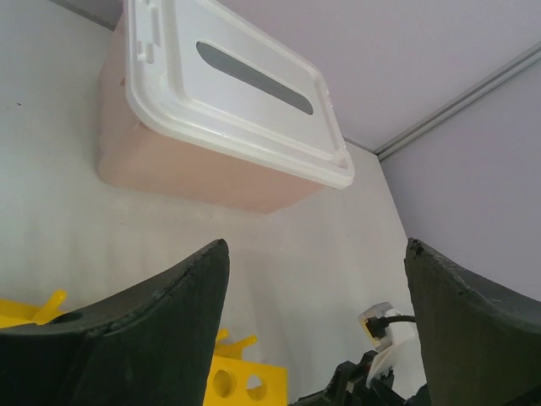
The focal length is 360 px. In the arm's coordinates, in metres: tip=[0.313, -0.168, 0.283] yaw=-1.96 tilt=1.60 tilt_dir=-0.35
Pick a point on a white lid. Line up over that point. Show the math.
White lid: at (227, 93)
Spot straight below the gripper: (77, 386)
Error right in the picture ≈ -0.014 m (measured in the arm's xy plane; from this camera angle, the point appears right of the landing spot)
Error up in the picture ≈ 0.232 m
Picture right, in the arm's axes = (cos(yaw), sin(yaw)) = (cos(-1.96), sin(-1.96)) = (-0.379, -0.925)
Picture up, in the arm's axes = (-sin(yaw), cos(yaw)) = (0.925, -0.379)
Move = error right × picture right + error up × picture up = -0.014 × (-0.379, -0.925) + 0.232 × (0.925, -0.379) = (0.220, -0.075) m
Target = tip + move = (0.313, -0.168) + (0.220, -0.075) = (0.533, -0.243) m
Length of the move = √(0.220² + (-0.075)²) = 0.232 m
Lined up to begin with (within 0.02 m)? 0.232 ≥ 0.02, so no
